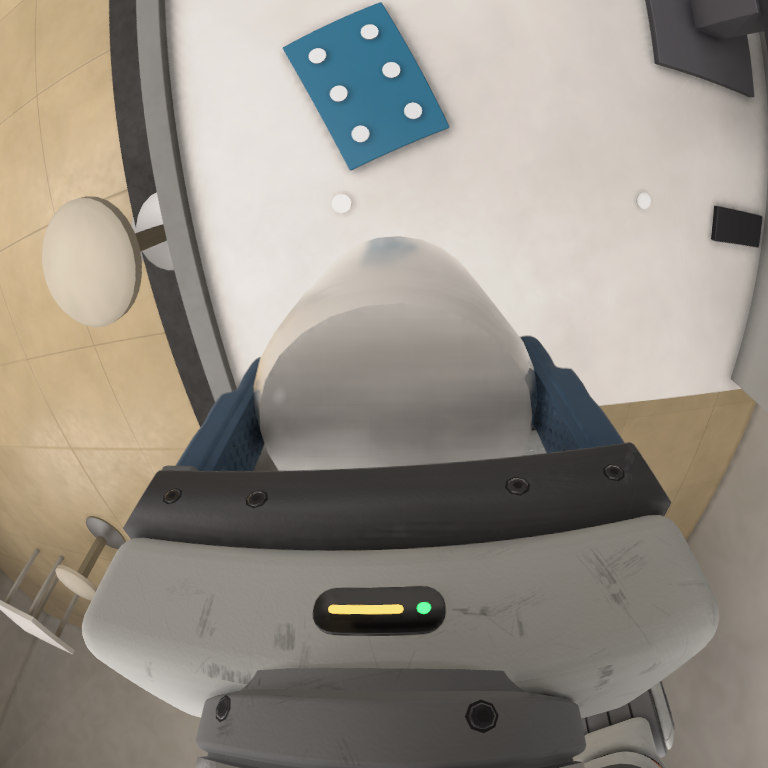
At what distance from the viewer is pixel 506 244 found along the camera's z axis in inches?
19.68

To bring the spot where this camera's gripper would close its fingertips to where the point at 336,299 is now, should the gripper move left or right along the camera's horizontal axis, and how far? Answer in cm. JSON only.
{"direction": "left", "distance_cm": 1.8}

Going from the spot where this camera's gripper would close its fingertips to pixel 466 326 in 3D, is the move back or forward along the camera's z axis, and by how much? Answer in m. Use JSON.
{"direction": "back", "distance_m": 0.058}

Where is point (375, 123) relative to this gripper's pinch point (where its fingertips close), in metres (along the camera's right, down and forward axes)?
(-0.015, -0.316, 0.250)

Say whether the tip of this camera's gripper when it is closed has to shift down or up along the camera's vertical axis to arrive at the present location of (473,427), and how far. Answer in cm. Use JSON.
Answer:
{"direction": "down", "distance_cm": 2.1}

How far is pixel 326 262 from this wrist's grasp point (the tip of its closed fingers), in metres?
0.401

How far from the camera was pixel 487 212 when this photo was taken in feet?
1.570

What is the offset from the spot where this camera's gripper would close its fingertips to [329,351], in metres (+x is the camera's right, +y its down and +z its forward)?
(-0.020, -0.002, -0.053)

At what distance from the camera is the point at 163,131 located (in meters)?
0.399

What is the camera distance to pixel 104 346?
1453mm

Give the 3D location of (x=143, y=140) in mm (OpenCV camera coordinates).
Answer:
(-845, -856, 1010)

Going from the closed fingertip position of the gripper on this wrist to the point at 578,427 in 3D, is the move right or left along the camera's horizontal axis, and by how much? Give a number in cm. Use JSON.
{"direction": "right", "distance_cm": 5.0}

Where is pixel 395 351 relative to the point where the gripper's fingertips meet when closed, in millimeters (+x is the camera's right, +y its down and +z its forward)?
(-1, -2, -54)

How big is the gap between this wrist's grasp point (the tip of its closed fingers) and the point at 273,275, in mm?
429

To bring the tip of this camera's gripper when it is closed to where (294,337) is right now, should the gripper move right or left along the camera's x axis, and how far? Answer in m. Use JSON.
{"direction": "left", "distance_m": 0.030}

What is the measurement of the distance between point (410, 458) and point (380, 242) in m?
0.096

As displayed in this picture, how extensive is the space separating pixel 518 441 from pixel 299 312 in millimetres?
82

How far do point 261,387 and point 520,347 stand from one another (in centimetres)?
8.2

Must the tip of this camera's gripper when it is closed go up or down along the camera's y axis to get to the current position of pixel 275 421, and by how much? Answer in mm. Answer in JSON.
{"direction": "down", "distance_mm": 20}

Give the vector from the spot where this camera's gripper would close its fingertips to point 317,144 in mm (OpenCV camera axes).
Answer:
(-91, -302, 274)
